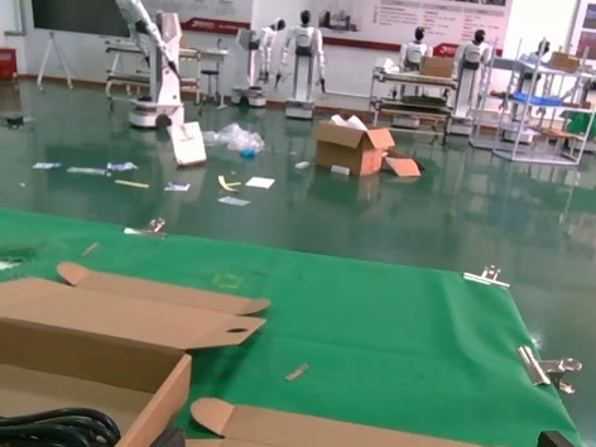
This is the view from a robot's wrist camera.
Q1. Give the depth of point (126, 214) relative to the camera. Answer in metres. Digits only.
A1. 3.18

Q2. Could you estimate how far point (186, 65) is from the camera in metres? Digits only.
A2. 6.75

Q3. I want to know how far point (355, 197) is from the camera. Answer in metres. Digits only.
A3. 3.95

Q4. camera to point (215, 190) distance pls
Answer in metres. Digits only.
A4. 3.83

Q5. Looking at this photo, is point (206, 246) or point (469, 32) farther from where the picture was taken?
A5. point (469, 32)

